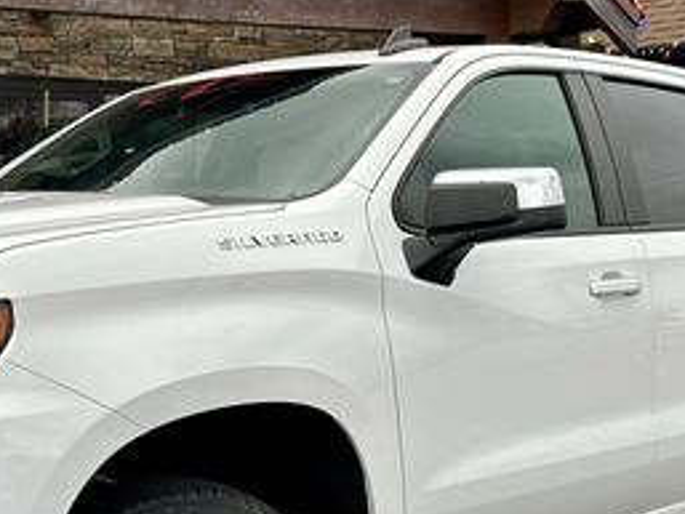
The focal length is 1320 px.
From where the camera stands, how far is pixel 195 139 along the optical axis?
3.87 m

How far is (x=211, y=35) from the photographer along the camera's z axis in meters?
11.9

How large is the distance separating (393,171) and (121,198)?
724 mm

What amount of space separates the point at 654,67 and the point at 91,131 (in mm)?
1945

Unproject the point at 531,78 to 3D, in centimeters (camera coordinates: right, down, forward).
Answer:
(57, -54, 403)

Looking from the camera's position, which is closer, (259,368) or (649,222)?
(259,368)

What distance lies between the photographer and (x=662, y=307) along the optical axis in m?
4.09

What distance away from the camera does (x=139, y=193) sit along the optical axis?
11.9ft

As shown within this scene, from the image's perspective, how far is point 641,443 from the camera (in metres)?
3.99

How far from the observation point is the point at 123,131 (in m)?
4.21

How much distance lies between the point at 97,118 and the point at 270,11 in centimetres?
464

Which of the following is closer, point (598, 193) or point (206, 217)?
point (206, 217)

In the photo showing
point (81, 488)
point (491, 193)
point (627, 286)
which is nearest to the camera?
point (81, 488)

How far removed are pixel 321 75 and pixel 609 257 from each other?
40.0 inches

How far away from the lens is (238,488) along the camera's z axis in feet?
10.3

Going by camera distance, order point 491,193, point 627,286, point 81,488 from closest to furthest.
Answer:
point 81,488 < point 491,193 < point 627,286

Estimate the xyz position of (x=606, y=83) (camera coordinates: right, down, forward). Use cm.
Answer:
(85, -56, 433)

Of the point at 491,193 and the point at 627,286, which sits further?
the point at 627,286

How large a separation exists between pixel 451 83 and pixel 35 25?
8.08 metres

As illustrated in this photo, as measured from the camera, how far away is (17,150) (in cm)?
1099

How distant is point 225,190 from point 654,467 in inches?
62.2

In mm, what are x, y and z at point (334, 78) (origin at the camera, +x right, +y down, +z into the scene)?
(-26, -535, 3941)

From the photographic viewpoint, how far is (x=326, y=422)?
314 cm
